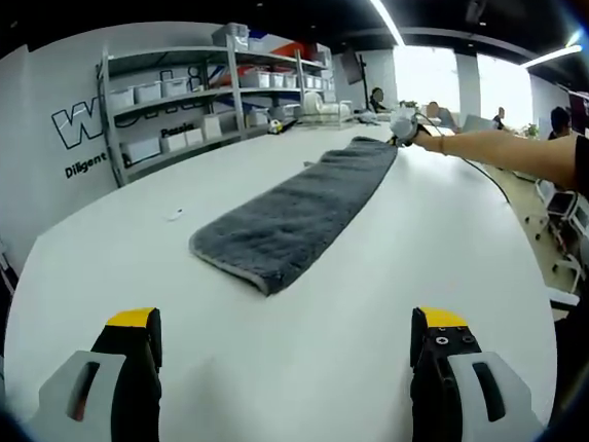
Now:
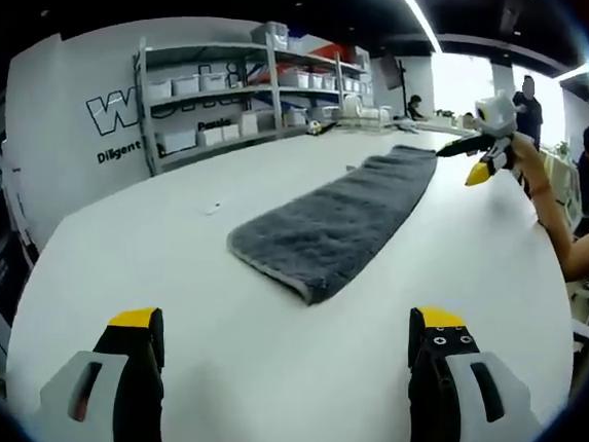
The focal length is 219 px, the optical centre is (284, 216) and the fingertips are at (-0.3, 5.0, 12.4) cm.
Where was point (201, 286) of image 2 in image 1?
[168, 287]
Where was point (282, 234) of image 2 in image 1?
[239, 233]
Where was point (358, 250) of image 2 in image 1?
[310, 242]
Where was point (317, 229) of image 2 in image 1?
[272, 225]
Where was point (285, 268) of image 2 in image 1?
[242, 264]
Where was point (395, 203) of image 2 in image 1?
[350, 194]
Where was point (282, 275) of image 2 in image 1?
[239, 271]
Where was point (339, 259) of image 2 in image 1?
[293, 251]
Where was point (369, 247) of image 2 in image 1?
[322, 238]
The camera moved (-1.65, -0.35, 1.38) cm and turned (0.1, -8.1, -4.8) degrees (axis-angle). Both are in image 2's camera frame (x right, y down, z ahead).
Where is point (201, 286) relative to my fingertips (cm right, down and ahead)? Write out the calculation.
Same point in image 1: (168, 287)
Lens distortion: too large to triangulate
Estimated depth ≈ 20.7 cm
Right of the camera ≈ -8.6 cm
Down from the camera ≈ 7.2 cm
From the fingertips = (right, down, depth) - fingertips = (-8.6, 7.2, 20.7) - (-0.3, 5.0, 12.4) = (-8.3, 2.2, 8.3) cm
Between the fingers? no
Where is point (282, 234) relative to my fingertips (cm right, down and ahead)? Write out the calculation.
Same point in image 1: (239, 233)
Lens distortion: small
Corrected for the turn = (239, 233) rotated by (-0.1, 8.1, 4.8) degrees = (269, 231)
Parallax in x = 269 - 282 = -13 px
Pixels from centre = 269 - 284 = -15 px
Depth = (focal length × move right - pixels from centre × move ahead) / parallax = (219 × (-1.65) - (-15) × 1.38) / (-13) = (-361.35 - (-20.7)) / (-13) = -340.65 / (-13) = 26.2 cm
Right of the camera = (x - centre x) × depth / focal length = (282 - 284) × 26.2 / 219 = -0.2 cm
Down from the camera = (y - centre y) × depth / focal length = (234 - 216) × 26.2 / 219 = 2.2 cm
From the fingertips = (right, down, depth) - fingertips = (-0.2, 2.2, 26.2) - (-0.3, 5.0, 12.4) = (0.1, -2.8, 13.8) cm
Between the fingers? no
